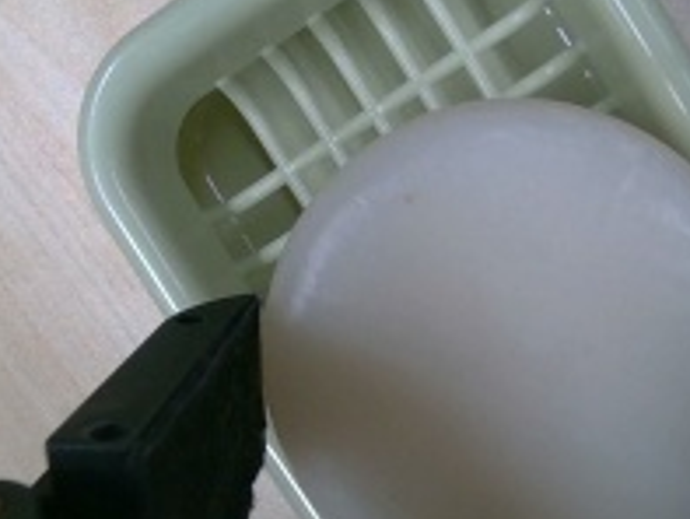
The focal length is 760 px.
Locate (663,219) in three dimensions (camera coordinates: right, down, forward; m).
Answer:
(0.031, -0.004, 0.072)

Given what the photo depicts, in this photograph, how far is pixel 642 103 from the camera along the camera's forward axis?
0.344 feet

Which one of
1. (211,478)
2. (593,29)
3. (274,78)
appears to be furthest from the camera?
(274,78)

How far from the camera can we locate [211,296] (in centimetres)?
12.0

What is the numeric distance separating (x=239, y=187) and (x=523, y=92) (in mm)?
51

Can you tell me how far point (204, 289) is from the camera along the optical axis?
11.9 centimetres

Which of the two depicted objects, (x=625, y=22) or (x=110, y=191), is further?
(x=110, y=191)

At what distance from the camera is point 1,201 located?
0.16 meters

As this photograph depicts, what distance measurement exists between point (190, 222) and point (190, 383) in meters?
0.05

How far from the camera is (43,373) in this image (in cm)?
16.1

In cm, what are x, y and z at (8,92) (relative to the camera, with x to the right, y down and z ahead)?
(-6.3, -3.2, 15.6)

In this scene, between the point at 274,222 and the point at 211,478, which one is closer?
the point at 211,478

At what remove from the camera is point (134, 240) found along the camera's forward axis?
119 mm

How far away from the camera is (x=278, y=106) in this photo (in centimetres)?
13.1

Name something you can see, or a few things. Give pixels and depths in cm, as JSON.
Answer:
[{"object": "pale green slatted dish", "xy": [124, 131], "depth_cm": 11.8}]

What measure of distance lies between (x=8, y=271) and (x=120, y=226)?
0.175 ft

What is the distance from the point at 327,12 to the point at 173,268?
45 millimetres

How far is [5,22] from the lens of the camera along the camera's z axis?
154mm
